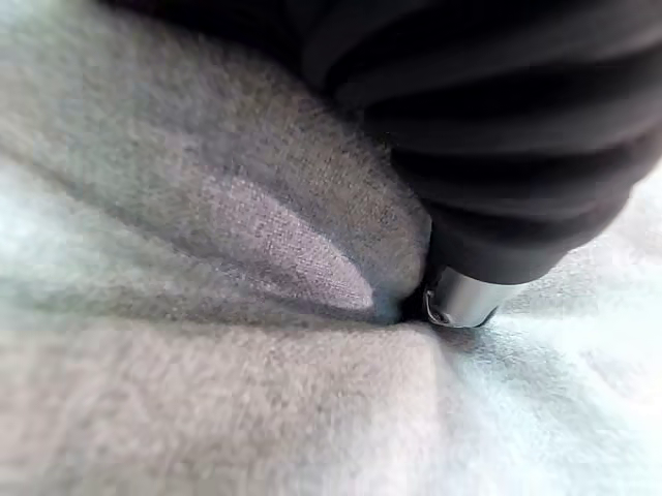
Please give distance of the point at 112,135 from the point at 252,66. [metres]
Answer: 0.035 metres.
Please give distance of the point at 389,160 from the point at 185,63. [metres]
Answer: 0.050 metres.
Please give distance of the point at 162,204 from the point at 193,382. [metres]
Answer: 0.041 metres.
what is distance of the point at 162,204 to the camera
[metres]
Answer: 0.073 metres.
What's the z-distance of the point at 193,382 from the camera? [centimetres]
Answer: 6.7 centimetres.
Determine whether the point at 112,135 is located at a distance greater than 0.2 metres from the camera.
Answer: No.
